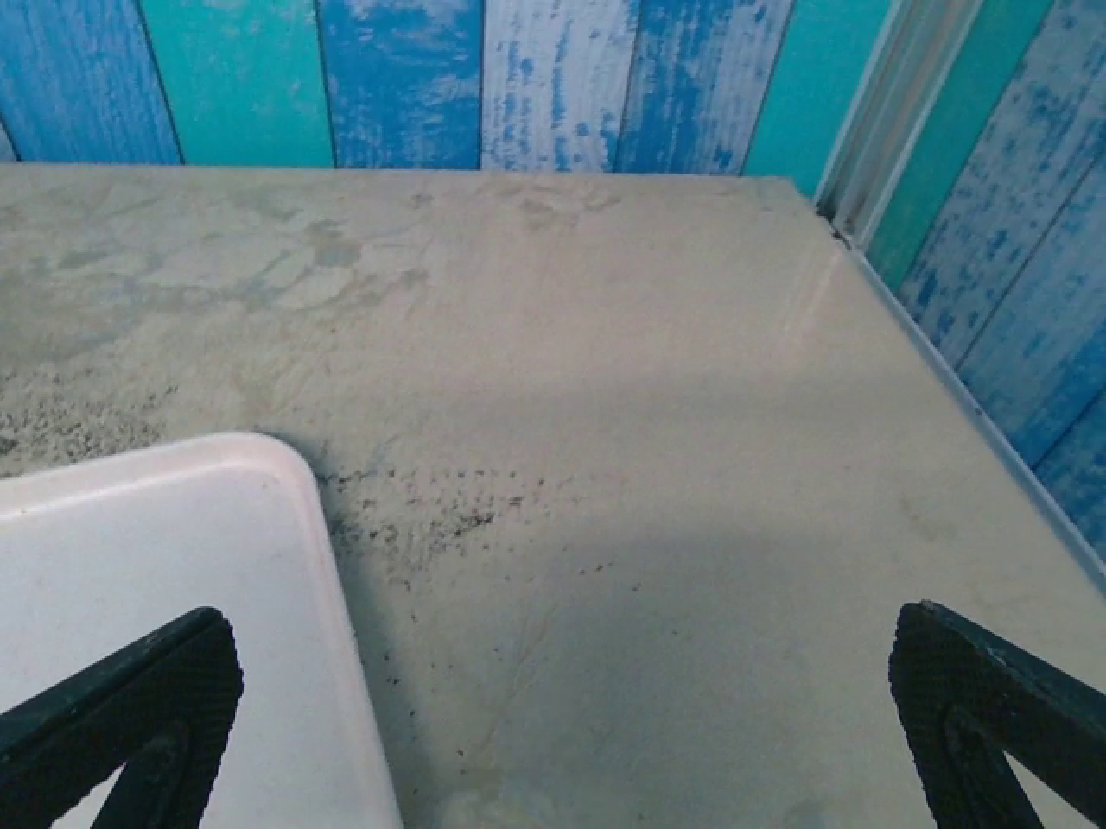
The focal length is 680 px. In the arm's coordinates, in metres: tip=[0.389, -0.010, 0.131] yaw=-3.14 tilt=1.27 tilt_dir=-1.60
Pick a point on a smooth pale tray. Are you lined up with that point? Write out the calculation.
Smooth pale tray: pixel (132, 539)
Where the gripper would land if it went straight down: below the picture
Offset right in the picture ≈ -0.140 m
Offset up in the picture ≈ 0.088 m
Picture right, in the arm's axes = (cos(yaw), sin(yaw)) = (cos(-3.14), sin(-3.14)) = (-1.000, -0.002)
Picture up, in the arm's axes = (-sin(yaw), cos(yaw)) = (0.002, -1.000)
Move = offset right × picture right + offset up × picture up = -0.140 × (-1.000, -0.002) + 0.088 × (0.002, -1.000) = (0.140, -0.088) m
Goal = tip + move = (0.389, -0.010) + (0.140, -0.088) = (0.529, -0.098) m
Distance to move = √(0.140² + (-0.088)²) = 0.165 m
Lined up (within 0.02 m)? 0.165 ≥ 0.02, so no
